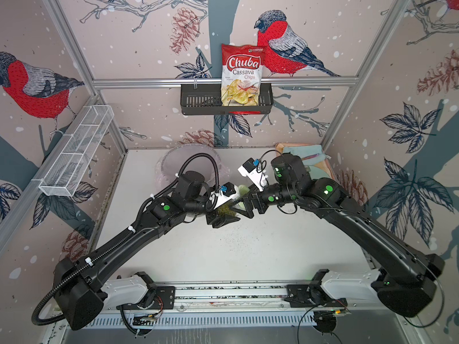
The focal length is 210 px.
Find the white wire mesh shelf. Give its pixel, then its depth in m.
(94, 122), 0.929 m
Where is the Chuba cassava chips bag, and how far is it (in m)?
(241, 66), 0.860 m
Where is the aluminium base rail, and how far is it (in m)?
(246, 297), 0.755 m
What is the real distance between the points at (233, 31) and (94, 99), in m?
0.686
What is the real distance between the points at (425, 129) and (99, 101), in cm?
128.6
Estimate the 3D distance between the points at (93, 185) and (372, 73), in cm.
135.8
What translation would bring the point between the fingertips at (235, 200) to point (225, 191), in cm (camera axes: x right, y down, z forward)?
-3.6, -3.8, -7.2
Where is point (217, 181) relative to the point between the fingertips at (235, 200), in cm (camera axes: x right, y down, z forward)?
-5.8, -6.3, -7.2
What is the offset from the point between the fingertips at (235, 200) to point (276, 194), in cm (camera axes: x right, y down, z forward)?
9.7, -3.3, -10.2
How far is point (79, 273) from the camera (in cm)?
40.0
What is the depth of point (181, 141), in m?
1.261
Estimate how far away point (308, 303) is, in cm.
72.9
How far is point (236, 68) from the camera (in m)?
0.866
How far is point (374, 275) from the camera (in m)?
0.498
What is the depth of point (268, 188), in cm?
57.1
